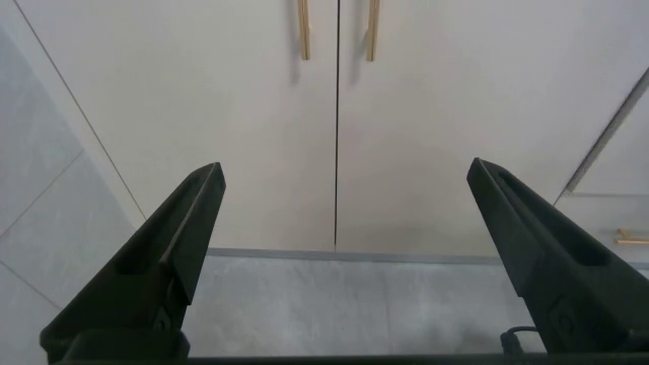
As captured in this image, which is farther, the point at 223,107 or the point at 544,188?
the point at 544,188

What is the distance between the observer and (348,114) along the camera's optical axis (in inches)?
17.77

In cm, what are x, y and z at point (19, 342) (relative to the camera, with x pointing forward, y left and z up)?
(44.3, 40.9, -21.2)

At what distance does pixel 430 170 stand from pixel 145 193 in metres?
0.476

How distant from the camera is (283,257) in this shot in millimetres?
782

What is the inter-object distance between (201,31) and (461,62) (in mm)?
311

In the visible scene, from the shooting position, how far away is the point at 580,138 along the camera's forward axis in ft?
1.560

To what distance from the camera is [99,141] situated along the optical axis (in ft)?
1.683

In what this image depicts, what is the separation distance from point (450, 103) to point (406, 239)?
291 mm

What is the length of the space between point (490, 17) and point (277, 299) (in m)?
0.626

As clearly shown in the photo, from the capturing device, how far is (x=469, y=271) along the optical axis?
75.7 centimetres

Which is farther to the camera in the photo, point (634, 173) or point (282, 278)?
point (282, 278)

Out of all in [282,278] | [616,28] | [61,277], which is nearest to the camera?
[616,28]

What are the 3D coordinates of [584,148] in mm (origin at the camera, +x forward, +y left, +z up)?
(488, -387, 54)

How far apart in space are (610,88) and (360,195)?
364 millimetres

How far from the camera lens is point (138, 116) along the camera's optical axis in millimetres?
465

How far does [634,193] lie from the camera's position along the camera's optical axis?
0.549 m

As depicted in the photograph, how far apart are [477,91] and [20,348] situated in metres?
0.697

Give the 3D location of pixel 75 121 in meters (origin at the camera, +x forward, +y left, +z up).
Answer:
(0.494, 0.374, 0.096)

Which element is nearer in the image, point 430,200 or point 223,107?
point 223,107

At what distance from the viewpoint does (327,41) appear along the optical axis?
0.387m

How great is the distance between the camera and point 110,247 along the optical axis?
608 millimetres

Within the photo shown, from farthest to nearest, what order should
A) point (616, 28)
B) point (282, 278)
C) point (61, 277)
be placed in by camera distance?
point (282, 278) > point (61, 277) > point (616, 28)
